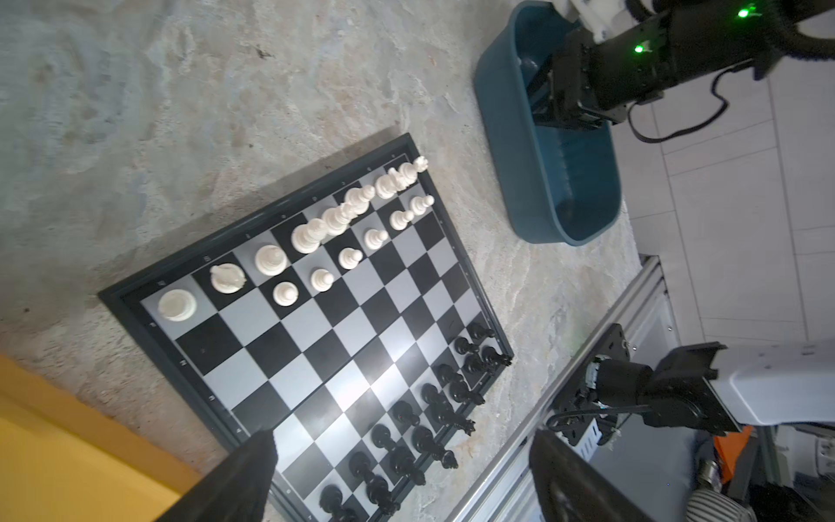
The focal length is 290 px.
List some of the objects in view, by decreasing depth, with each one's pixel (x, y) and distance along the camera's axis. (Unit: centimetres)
1. blue plastic bin: [557, 185]; 42.7 cm
2. black chess piece: [478, 332]; 29.9 cm
3. black chess piece: [462, 345]; 28.6 cm
4. black chess piece: [459, 391]; 28.2 cm
5. black chess piece: [443, 413]; 26.8 cm
6. white chess piece: [419, 205]; 26.8 cm
7. white chess piece: [399, 219]; 25.7 cm
8. black chess piece: [423, 440]; 25.6 cm
9. black chess piece: [402, 411]; 25.1 cm
10. black chess piece: [402, 461]; 24.7 cm
11. white chess piece: [374, 239]; 24.4 cm
12. white chess piece: [349, 258]; 23.3 cm
13. black and white chessboard: [317, 350]; 22.2 cm
14. white chess piece: [322, 280]; 21.6 cm
15. white chess piece: [285, 293]; 20.6 cm
16. white chess piece: [270, 260]; 19.4 cm
17. white chess piece: [306, 238]; 19.3 cm
18. white chess piece: [178, 305]; 17.7 cm
19. white chess piece: [225, 278]; 17.5 cm

